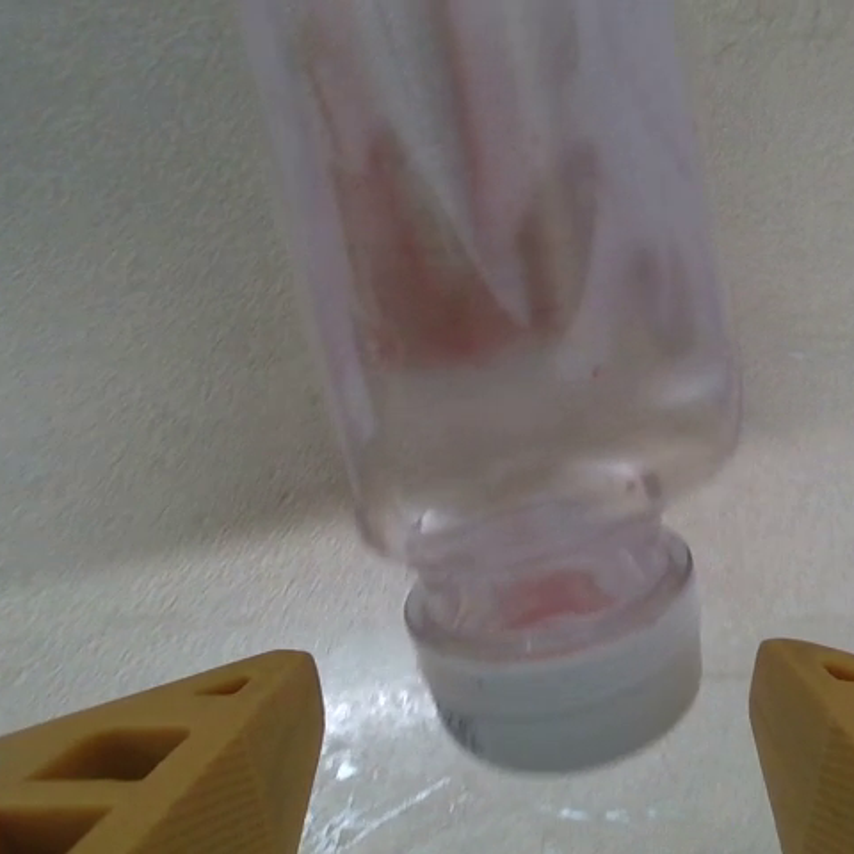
Q: Going from the bottom of the image toward the top, which do you get to later: the bottle @ (x=490, y=177) or the white cap @ (x=580, y=710)?
A: The bottle.
Q: If a cord tied at the lens exactly reached the white cap @ (x=580, y=710), would it be too short for the bottle @ (x=490, y=177)?
A: Yes.
Q: Suppose someone stood far beyond both objects, looking straight back toward the camera. Which would be nearer to them, the white cap @ (x=580, y=710) or the bottle @ (x=490, y=177)?
A: The bottle.
Q: Looking at this photo directly, which side of the picture is the white cap @ (x=580, y=710) on, right or left?
A: Right.
Q: The white cap @ (x=580, y=710) would end up on which side, left or right, if the picture were turned through 180°?
A: Left.
